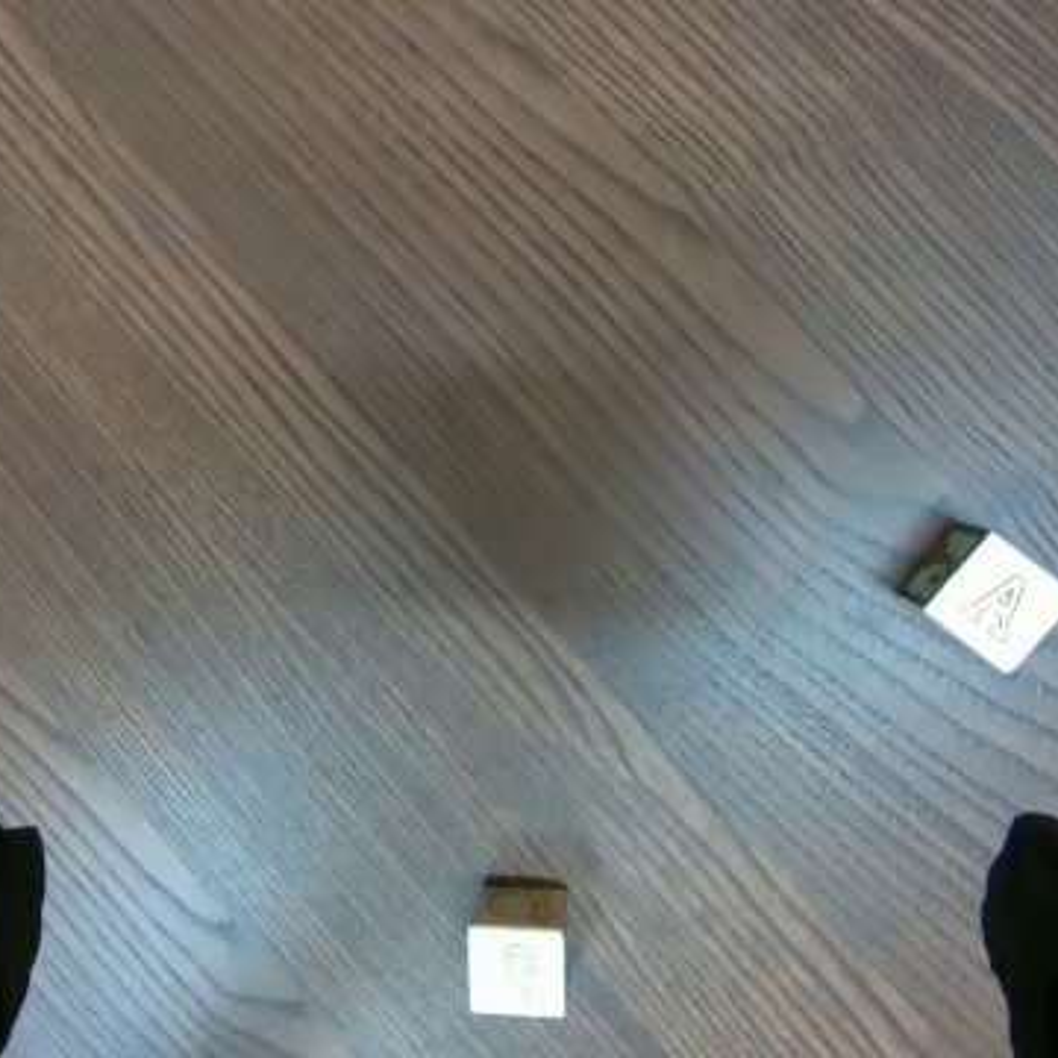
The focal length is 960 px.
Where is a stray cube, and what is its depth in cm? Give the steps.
Position in the image: (515, 936)
Endpoints: (468, 949), (562, 951)
Apparent span = √((562 − 468)² + (951 − 949)²) = 94 px
True span ≈ 3.0 cm
Depth = focal length × true span / apparent span = 960 × 3.0 / 94 = 30.6 cm
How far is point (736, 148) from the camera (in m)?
0.296
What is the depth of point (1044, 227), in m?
0.285
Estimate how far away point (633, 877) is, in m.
0.322
